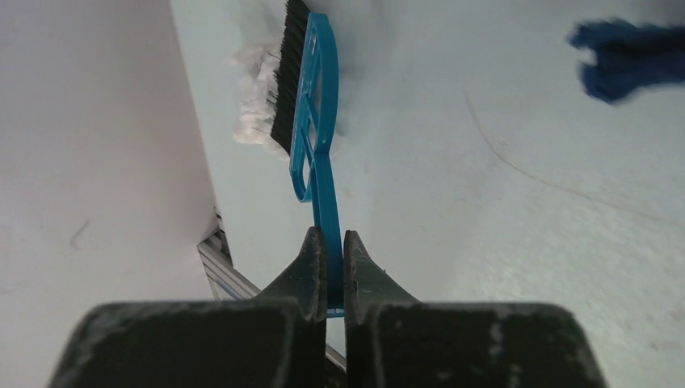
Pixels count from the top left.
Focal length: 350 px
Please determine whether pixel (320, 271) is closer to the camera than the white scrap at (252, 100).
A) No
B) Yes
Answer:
B) Yes
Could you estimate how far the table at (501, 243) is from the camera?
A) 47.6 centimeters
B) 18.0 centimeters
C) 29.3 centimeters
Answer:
B) 18.0 centimeters
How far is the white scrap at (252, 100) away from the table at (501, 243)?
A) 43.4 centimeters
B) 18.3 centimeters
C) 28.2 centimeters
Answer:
B) 18.3 centimeters
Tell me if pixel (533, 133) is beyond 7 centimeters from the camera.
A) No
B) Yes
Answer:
B) Yes
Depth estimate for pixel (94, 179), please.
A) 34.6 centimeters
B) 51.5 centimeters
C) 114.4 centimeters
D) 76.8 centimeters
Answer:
A) 34.6 centimeters
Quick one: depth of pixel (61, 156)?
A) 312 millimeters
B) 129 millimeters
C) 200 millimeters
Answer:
A) 312 millimeters
